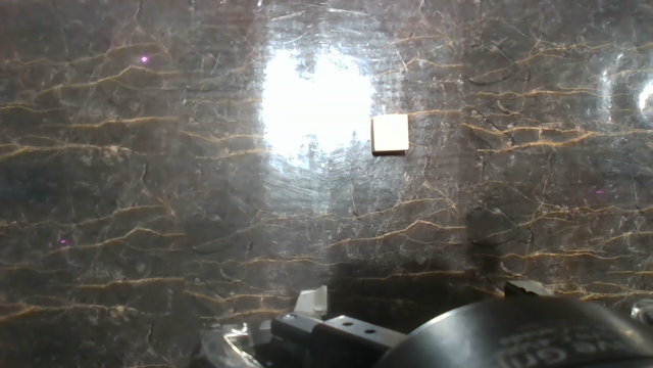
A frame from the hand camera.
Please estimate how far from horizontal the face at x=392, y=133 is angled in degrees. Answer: about 5 deg
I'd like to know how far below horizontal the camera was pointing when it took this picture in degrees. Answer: about 89 deg
